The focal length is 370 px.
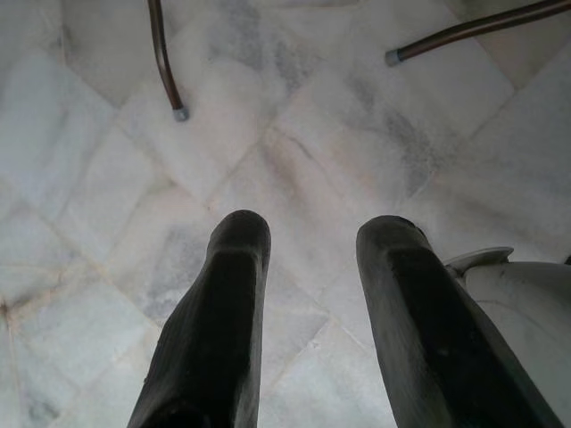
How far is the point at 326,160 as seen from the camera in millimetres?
606

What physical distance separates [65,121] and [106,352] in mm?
445

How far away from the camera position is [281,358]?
2.010ft

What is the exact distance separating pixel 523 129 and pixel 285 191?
1.252 feet

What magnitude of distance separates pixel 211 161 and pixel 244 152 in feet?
0.196

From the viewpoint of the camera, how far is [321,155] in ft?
1.993

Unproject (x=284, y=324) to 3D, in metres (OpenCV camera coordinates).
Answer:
(-0.008, 0.187, 0.613)

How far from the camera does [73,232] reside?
688 mm

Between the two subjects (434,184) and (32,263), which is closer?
(434,184)

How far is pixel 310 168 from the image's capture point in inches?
24.02

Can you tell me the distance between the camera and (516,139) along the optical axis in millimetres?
557

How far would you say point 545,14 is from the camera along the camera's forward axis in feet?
1.567

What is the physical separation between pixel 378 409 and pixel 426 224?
0.308 metres

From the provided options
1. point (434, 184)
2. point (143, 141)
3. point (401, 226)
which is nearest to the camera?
point (401, 226)

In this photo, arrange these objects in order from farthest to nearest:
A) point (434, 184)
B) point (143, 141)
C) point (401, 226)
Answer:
point (143, 141) → point (434, 184) → point (401, 226)

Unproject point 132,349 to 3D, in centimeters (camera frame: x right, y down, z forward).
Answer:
(-28.5, 25.0, 66.2)

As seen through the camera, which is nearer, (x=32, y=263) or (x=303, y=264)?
(x=303, y=264)

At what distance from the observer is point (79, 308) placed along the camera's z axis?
683 millimetres

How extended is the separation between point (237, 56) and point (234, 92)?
62mm

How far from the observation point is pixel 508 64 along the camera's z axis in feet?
1.832

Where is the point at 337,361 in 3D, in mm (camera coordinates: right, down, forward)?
(80, 243, 595)

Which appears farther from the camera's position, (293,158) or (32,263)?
(32,263)

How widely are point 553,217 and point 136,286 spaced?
27.47 inches
